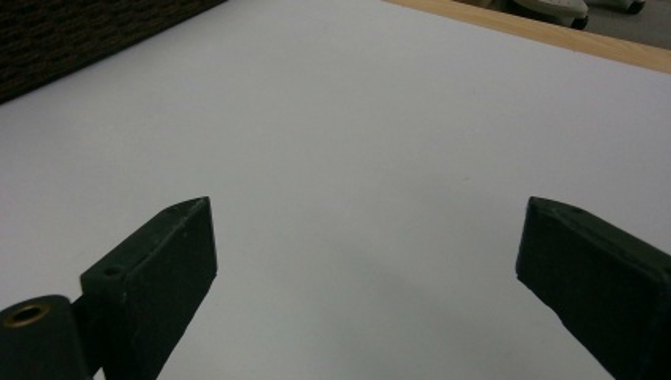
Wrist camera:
Query: I need to know if point 260,315 is closer than 80 mm to the camera. Write 1 for yes and 0 for no.
Result: 0
Query: Is point 583,190 further back in the scene than point 649,319? Write 1 for yes and 0 for no.
Result: 1
Query: I'm trying to figure out if point 352,116 or point 341,238 is closer to the camera. Which?
Result: Point 341,238 is nearer.
Query: How distant is point 649,319 from point 374,257?
Result: The distance is about 149 mm.
Query: Between point 352,116 and point 260,315, how far is it?
Result: About 178 mm.
Query: Work out how far point 374,257 is from the camera's viewpoint.
Result: 207 mm.
Query: Find the depth of point 644,211.
Result: It's about 216 mm away.
Query: Between point 341,238 and point 583,190, how far is it?
Result: Around 166 mm.
